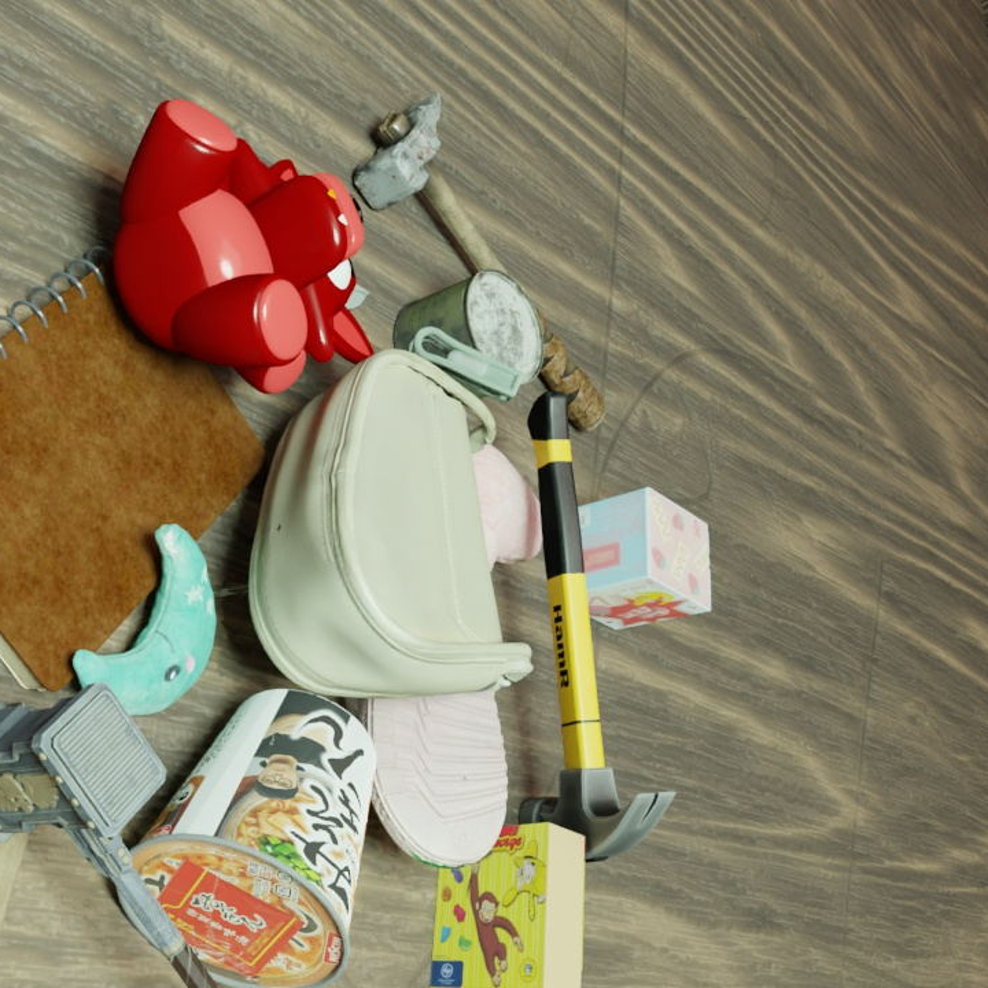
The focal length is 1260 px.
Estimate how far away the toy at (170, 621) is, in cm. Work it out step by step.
Edges: (187, 532), (83, 688)
Actual span ≈ 10.2 cm
Span in pixels = √((187 − 83)² + (688 − 532)²) = 187 px
Depth = focal length × actual span ÷ span in pixels = 1260 × 10.2 ÷ 187 = 68.7 cm
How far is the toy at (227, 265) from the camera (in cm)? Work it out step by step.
Edges: (201, 107), (201, 362)
Actual span ≈ 15.2 cm
Span in pixels = 362 − 107 = 255 px
Depth = focal length × actual span ÷ span in pixels = 1260 × 15.2 ÷ 255 = 75.1 cm
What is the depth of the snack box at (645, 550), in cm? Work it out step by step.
Edges: (643, 487), (643, 624)
Actual span ≈ 11.1 cm
Span in pixels = 624 − 487 = 137 px
Depth = focal length × actual span ÷ span in pixels = 1260 × 11.1 ÷ 137 = 102.1 cm
